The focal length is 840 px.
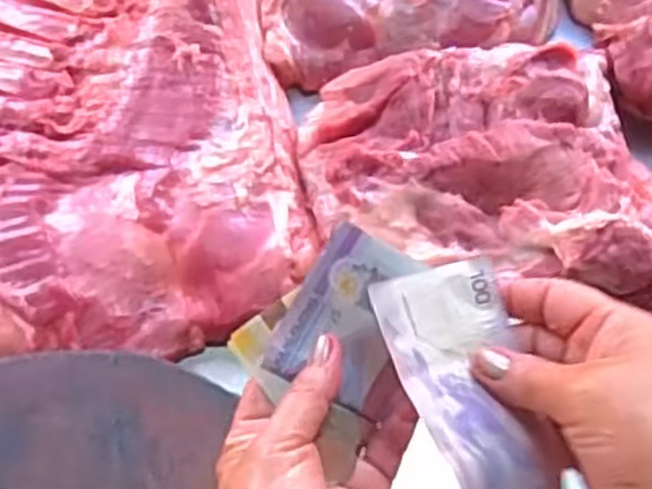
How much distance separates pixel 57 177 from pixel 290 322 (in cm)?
35.9

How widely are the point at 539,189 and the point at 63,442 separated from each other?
38.6 centimetres

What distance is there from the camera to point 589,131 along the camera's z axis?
0.679m

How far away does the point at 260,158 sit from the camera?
2.326 feet

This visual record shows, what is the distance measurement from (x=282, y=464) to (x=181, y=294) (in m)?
0.332

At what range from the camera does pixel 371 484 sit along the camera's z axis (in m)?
0.402

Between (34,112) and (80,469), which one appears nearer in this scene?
(80,469)

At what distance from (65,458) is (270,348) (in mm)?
222

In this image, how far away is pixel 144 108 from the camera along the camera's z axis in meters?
0.718

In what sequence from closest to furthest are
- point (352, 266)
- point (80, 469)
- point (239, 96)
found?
point (352, 266)
point (80, 469)
point (239, 96)

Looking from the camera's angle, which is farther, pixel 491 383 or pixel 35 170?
pixel 35 170

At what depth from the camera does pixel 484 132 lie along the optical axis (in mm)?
674

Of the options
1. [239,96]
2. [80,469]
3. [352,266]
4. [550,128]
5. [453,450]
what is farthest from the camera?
[239,96]

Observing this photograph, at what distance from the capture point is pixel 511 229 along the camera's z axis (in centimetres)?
65.5

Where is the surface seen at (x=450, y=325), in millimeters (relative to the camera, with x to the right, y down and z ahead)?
(57, 36, 384)

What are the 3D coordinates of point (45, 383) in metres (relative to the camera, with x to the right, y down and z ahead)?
(-0.181, 0.089, 0.575)

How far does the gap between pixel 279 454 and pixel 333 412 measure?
0.144ft

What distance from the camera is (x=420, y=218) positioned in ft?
2.180

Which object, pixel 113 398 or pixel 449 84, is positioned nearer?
pixel 113 398

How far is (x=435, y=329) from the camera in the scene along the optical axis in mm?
380

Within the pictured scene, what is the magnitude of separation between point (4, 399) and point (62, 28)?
0.339m

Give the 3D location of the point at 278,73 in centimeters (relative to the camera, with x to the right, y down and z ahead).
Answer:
(-4.3, -15.4, 75.6)

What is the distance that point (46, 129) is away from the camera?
2.335 ft
